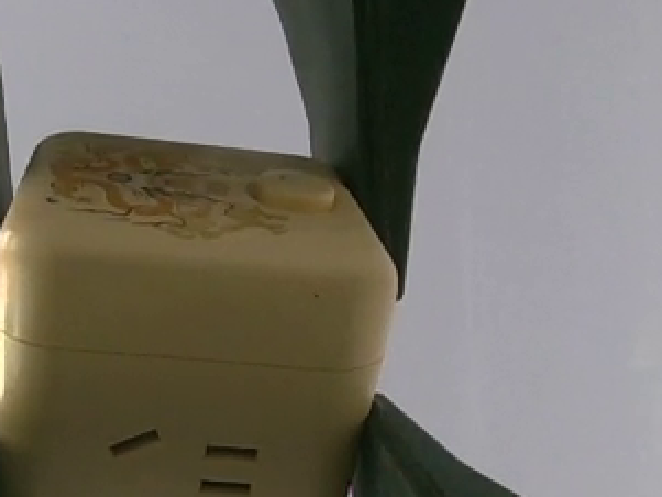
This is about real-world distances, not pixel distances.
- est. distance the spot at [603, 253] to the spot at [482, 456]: 171 millimeters
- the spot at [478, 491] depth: 100 millimeters
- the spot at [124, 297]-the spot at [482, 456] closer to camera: the spot at [124, 297]
